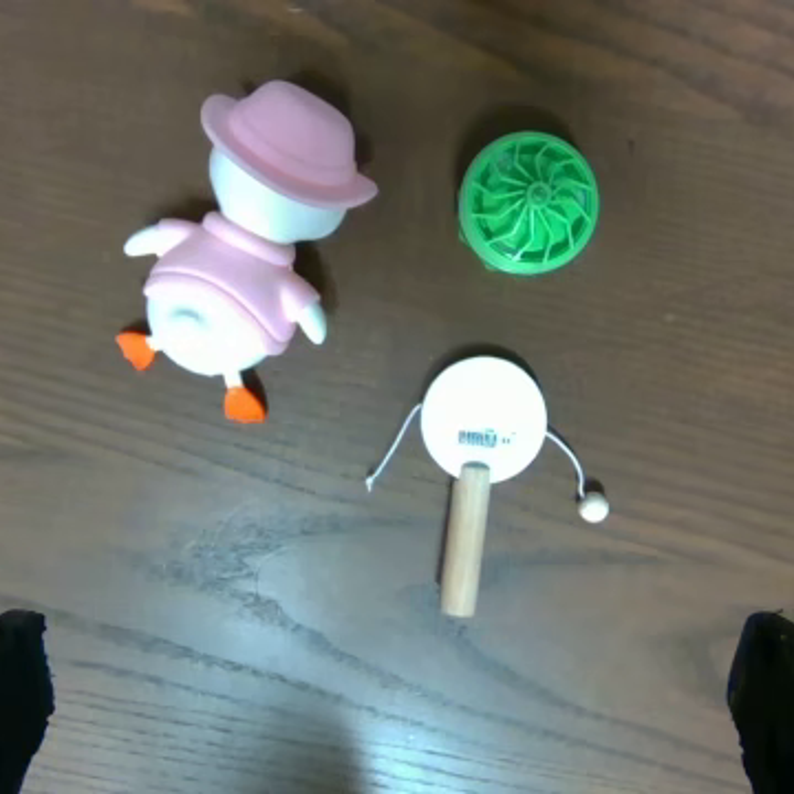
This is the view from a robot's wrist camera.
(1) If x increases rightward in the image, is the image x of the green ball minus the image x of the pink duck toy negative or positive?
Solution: Positive.
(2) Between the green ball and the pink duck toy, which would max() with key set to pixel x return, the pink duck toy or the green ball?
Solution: The green ball.
